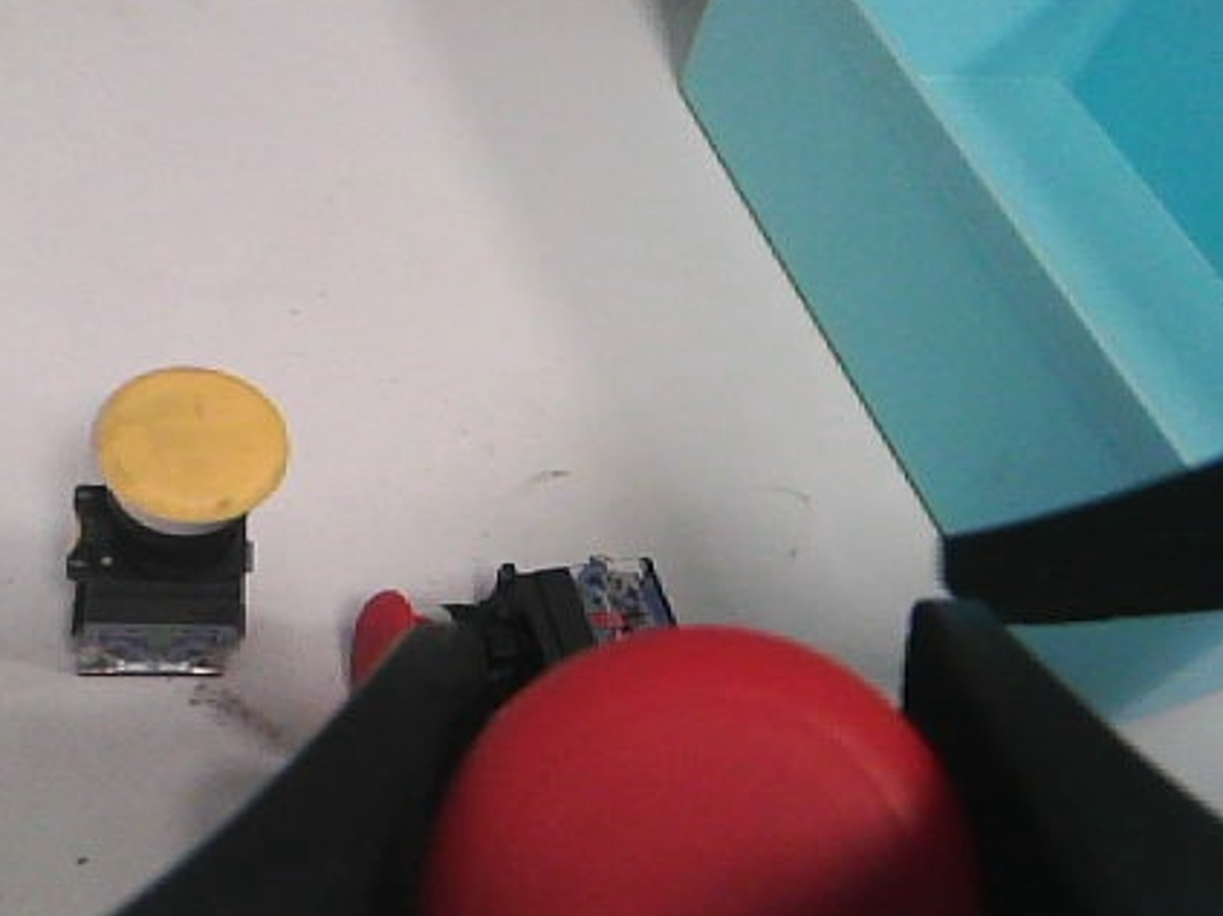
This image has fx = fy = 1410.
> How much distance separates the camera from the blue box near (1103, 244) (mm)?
579 millimeters
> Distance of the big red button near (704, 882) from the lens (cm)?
9.1 centimeters
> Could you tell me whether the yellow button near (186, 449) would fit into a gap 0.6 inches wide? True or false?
False
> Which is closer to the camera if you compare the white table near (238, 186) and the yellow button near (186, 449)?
The yellow button
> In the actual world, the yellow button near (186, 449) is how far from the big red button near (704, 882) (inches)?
8.5 inches
